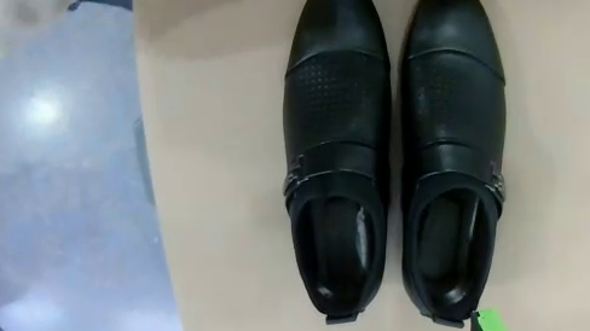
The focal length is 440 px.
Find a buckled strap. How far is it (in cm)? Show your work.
Position in the image: (333, 157)
Opposite edges: (287, 174), (377, 156)
Apparent span = √((377 - 287)² + (174 - 156)²) = 92 px
Real span ≈ 6.8 cm
Distance from the camera = focal length · real span / apparent span = 440 · 6.8 / 92 = 32.5 cm
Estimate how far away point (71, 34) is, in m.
1.188
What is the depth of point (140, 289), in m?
1.449
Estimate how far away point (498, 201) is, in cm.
30.8
